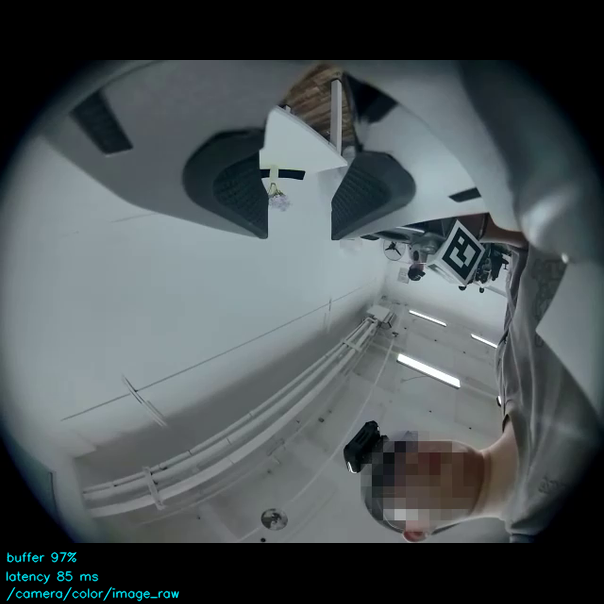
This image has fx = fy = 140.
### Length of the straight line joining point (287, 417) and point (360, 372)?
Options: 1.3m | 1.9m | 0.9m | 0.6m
1.9m

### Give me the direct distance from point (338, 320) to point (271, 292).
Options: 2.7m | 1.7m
1.7m

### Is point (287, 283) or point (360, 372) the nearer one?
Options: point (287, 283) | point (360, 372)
point (287, 283)

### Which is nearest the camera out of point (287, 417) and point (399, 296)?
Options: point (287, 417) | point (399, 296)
point (287, 417)

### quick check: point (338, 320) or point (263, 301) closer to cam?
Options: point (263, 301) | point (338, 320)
point (263, 301)

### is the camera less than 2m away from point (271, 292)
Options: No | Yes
Yes

